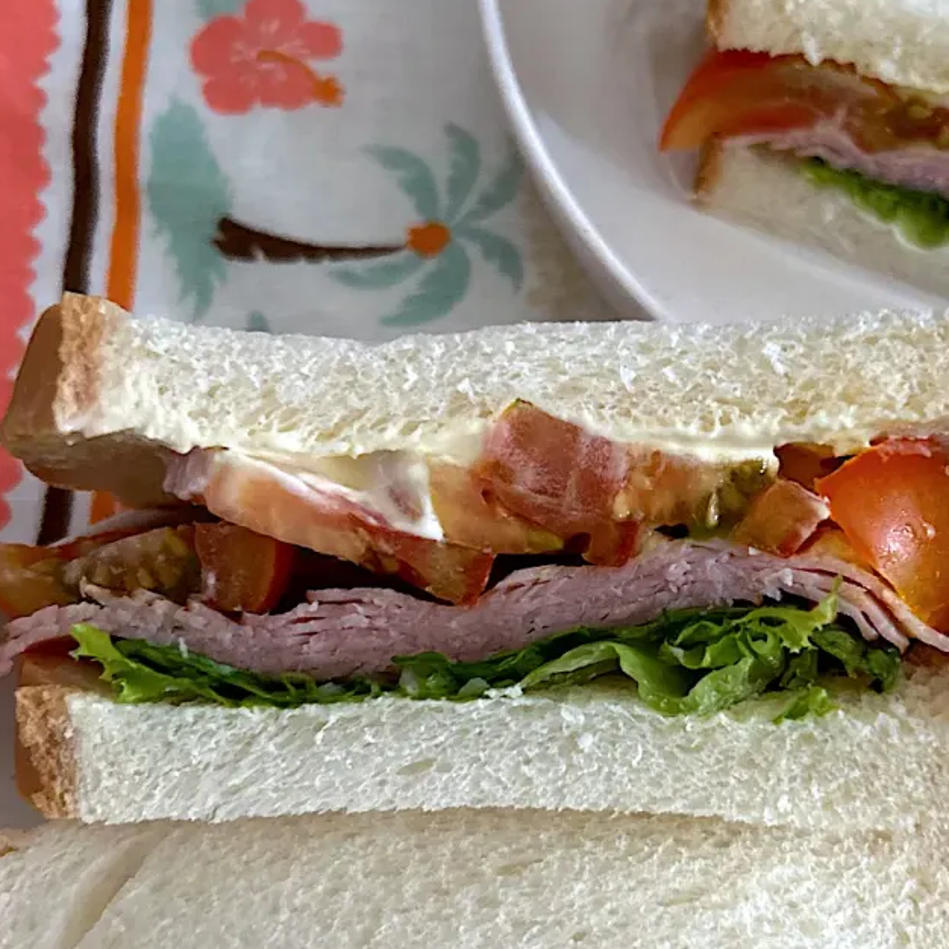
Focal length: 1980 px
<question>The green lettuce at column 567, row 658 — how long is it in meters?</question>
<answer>0.093</answer>
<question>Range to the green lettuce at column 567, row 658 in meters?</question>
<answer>0.221</answer>
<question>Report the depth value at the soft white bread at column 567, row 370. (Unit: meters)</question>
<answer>0.221</answer>
